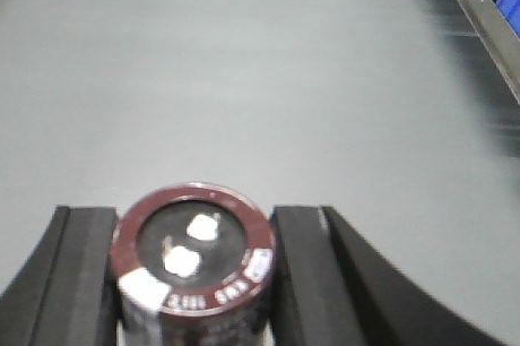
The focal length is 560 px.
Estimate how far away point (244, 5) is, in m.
2.245
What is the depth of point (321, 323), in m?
0.098
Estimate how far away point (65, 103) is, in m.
1.758
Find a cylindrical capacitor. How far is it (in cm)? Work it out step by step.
Location: (191, 253)
Opposite edges: (118, 283), (269, 283)
Size in pixels = 269 - 118 = 151 px
Actual size ≈ 2.8 cm
Distance from the camera = focal length * actual size / size in pixels = 560 * 2.8 / 151 = 10.4 cm
